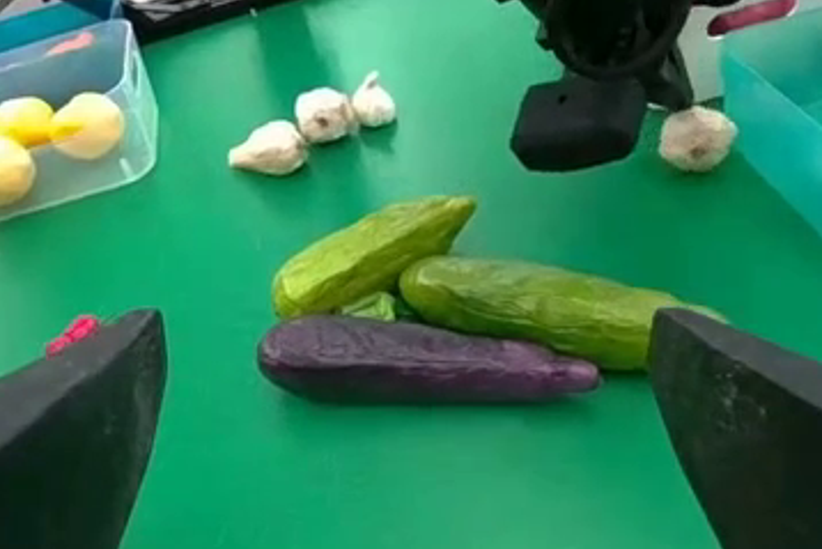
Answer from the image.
Prompt: the depth at the white garlic near 272,152?
Response: 57.0 cm

Prompt: What is the length of the purple eggplant near 336,359 at its widest or tallest, whichever is longer?
Response: 16.8 cm

Prompt: What's the z-distance of the purple eggplant near 336,359 from the camera?
Response: 37.7 cm

Prompt: Do you know how wide the purple eggplant near 336,359 is?
Response: 3.8 cm

Prompt: What is the depth value of the cucumber near 506,299?
Response: 38.6 cm

